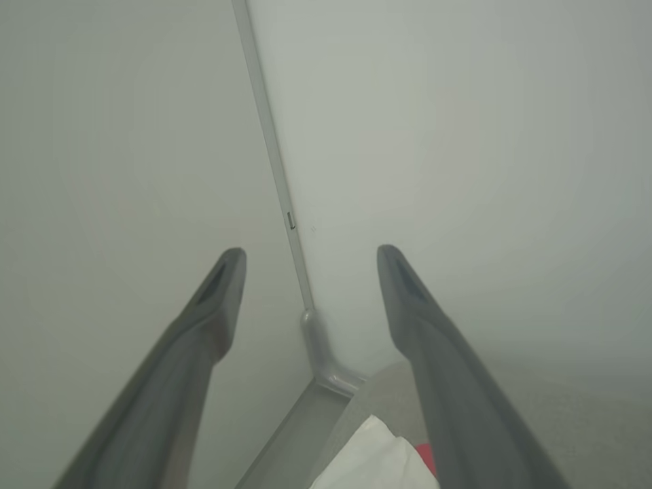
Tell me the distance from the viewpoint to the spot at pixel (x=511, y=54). The camera is 371 mm from the spot at pixel (x=511, y=54).
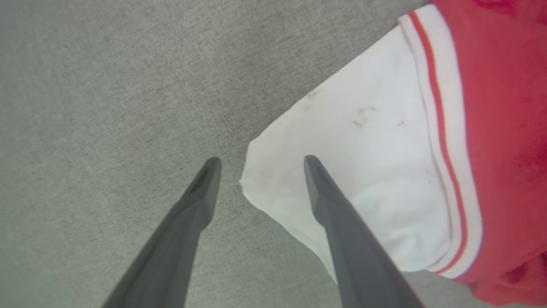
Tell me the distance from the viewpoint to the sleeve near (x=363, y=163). The camera is 123 mm from the sleeve near (x=363, y=163).
